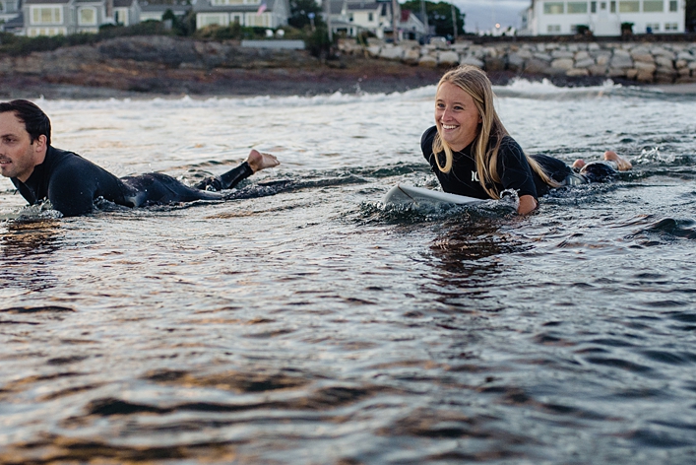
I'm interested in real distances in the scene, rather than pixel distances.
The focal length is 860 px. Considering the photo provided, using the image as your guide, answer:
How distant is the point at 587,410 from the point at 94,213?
6.39m

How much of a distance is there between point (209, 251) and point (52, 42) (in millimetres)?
47127

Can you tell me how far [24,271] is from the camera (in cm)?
571

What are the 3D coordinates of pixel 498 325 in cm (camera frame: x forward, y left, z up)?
(420, -74, -46)

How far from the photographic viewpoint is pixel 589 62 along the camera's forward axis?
47453 millimetres

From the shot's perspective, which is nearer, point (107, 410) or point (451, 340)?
point (107, 410)

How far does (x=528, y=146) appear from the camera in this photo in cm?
1514

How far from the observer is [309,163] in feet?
42.9

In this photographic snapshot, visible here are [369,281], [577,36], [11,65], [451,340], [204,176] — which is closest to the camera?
[451,340]

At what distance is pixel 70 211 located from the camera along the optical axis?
8185 millimetres

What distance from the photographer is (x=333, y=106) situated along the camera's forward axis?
3127 cm

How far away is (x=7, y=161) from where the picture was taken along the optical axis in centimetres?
759

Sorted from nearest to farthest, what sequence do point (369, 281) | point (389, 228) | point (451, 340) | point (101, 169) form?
point (451, 340) → point (369, 281) → point (389, 228) → point (101, 169)

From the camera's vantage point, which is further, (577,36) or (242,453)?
(577,36)

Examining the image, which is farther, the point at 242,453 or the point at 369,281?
the point at 369,281

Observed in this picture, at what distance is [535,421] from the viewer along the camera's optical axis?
2.97 metres

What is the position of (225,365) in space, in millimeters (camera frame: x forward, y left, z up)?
(3645, 515, -563)

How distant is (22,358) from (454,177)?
200 inches

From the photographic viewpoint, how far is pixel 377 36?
192 ft

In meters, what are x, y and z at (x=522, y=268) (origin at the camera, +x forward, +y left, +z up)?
(5.50, -1.13, -0.23)

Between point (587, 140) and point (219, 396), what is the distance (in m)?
13.3

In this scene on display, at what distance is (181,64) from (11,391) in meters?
43.8

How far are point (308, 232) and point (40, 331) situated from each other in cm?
317
